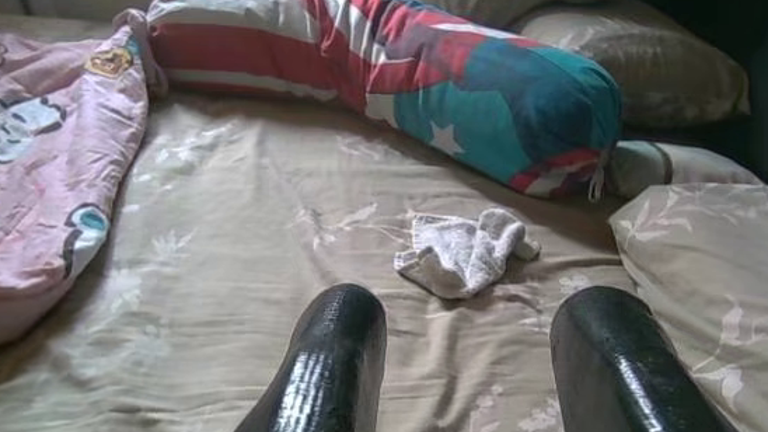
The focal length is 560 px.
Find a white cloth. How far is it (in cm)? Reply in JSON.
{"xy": [461, 251], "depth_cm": 70.6}
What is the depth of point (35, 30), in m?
1.134
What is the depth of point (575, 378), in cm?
9.3
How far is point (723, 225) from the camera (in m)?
0.650
